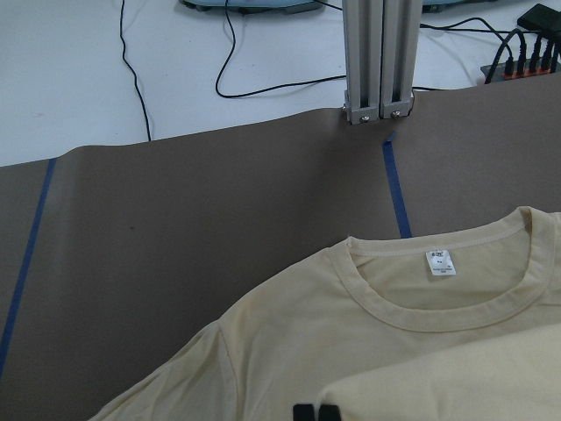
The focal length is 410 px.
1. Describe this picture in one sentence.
A cream shirt lies partly folded on a dark table marked with blue tape, with metal posts, black cables and a white surface behind it.
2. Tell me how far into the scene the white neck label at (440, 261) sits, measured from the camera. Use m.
0.354 m
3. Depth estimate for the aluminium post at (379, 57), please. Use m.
0.368 m
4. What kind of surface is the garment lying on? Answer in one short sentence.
It is lying on a dark grey-brown tabletop with strips of blue tape.
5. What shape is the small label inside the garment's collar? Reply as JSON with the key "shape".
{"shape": "rectangular"}
